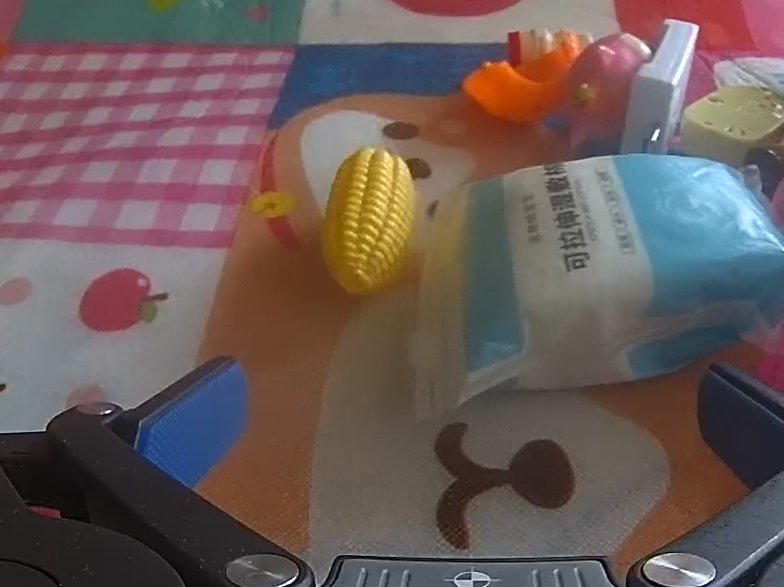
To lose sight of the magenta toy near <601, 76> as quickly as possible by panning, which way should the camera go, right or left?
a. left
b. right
a. left
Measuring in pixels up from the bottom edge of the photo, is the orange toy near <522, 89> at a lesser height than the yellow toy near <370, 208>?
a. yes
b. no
b. no
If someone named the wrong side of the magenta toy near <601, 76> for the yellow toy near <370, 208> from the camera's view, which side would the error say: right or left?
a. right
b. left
a. right
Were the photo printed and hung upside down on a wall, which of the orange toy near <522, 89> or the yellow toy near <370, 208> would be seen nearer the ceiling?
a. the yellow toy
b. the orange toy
a. the yellow toy
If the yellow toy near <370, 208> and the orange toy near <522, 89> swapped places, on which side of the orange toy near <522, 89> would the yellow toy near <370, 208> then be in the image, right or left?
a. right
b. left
a. right
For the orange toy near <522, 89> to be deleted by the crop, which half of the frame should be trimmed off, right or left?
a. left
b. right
b. right
